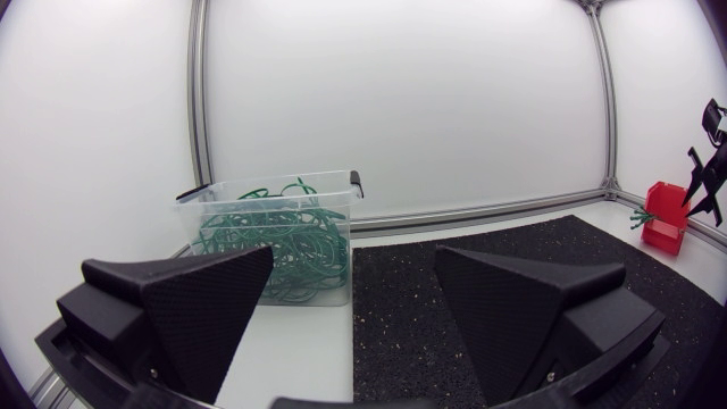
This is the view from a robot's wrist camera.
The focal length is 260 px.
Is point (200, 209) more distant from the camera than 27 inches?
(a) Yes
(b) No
b

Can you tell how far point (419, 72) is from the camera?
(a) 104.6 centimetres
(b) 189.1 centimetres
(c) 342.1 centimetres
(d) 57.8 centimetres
d

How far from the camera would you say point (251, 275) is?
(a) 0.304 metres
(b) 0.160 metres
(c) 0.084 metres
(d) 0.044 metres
c

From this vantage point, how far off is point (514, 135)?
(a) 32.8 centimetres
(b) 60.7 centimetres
b

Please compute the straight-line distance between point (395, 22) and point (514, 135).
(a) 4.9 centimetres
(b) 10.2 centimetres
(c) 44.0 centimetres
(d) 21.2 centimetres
c

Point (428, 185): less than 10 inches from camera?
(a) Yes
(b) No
b

